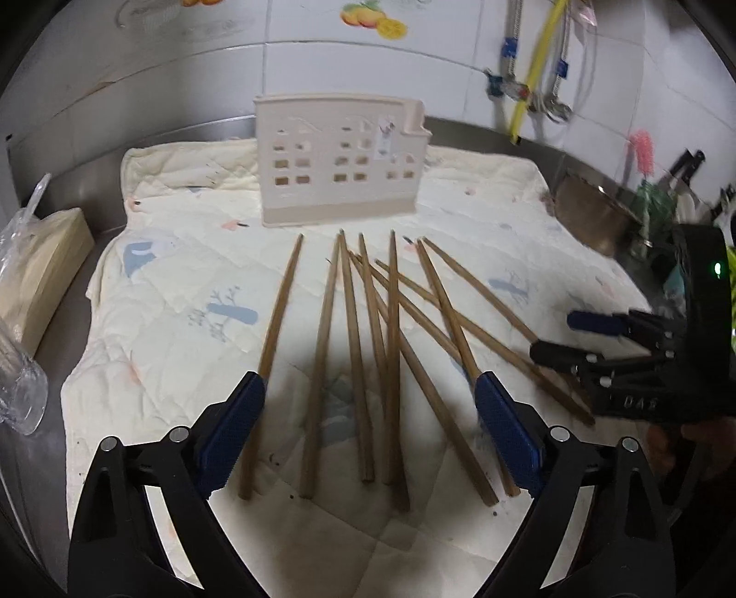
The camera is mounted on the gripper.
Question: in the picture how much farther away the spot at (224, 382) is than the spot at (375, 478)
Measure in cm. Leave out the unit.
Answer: 3.0

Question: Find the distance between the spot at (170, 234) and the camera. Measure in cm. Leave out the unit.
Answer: 25.7

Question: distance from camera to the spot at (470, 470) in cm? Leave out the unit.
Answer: 13.4

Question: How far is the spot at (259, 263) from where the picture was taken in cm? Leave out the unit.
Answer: 24.6

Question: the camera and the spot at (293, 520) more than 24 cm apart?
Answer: no

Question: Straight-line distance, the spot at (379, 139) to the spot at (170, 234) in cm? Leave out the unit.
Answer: 25.2

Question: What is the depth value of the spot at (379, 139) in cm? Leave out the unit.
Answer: 25.9

